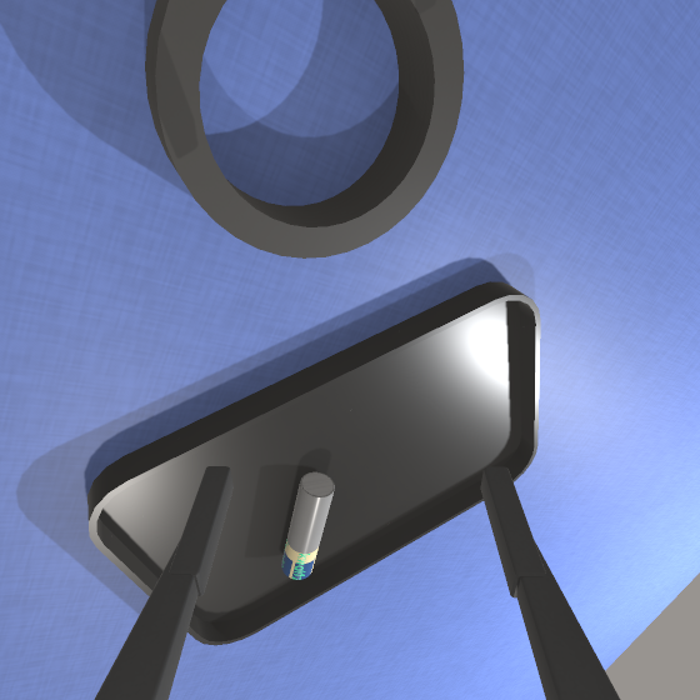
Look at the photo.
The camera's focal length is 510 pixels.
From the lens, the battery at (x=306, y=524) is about 26.6 cm away.
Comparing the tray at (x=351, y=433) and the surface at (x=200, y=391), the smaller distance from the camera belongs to the surface at (x=200, y=391).
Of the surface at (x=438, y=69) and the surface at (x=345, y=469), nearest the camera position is the surface at (x=438, y=69).
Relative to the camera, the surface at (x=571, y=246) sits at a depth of 26.9 cm.
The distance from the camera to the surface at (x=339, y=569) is 32.3 cm.
